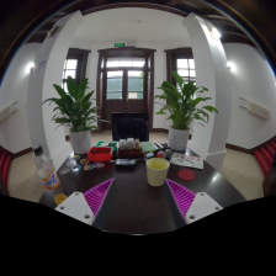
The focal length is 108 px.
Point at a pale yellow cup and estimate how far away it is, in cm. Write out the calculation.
Location: (157, 171)
Opposite edges: (147, 172), (167, 172)
Size in pixels = 167 − 147 = 20 px
True size ≈ 7.6 cm
Distance = focal length × true size ÷ size in pixels = 108 × 7.6 ÷ 20 = 41.0 cm
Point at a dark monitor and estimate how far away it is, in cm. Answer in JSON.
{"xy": [130, 127], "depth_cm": 114.6}
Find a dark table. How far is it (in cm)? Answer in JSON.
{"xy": [130, 204], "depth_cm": 32.7}
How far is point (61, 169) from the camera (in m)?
0.471
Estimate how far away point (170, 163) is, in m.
0.593
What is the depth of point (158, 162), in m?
0.454
